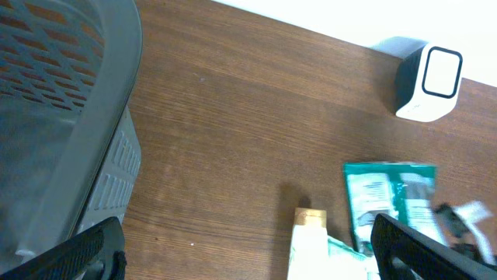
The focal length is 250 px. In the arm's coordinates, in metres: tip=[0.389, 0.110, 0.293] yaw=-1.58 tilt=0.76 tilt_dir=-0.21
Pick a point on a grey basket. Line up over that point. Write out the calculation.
Grey basket: at (71, 39)
Where the gripper would land: (211, 218)
Offset right in the picture ≈ -0.131 m
Offset up in the picture ≈ 0.142 m
Picture right, in the arm's axes = (cos(yaw), sin(yaw)) = (cos(-1.58), sin(-1.58)) = (-0.009, -1.000)
Picture up, in the arm's axes = (-sin(yaw), cos(yaw)) = (1.000, -0.009)
Move = offset right × picture right + offset up × picture up = -0.131 × (-0.009, -1.000) + 0.142 × (1.000, -0.009) = (0.143, 0.130) m
Target = tip + move = (0.389, 0.110) + (0.143, 0.130) = (0.532, 0.240) m
Length of the move = √(0.143² + 0.130²) = 0.193 m
Already lined up (within 0.02 m)? 0.193 ≥ 0.02, so no
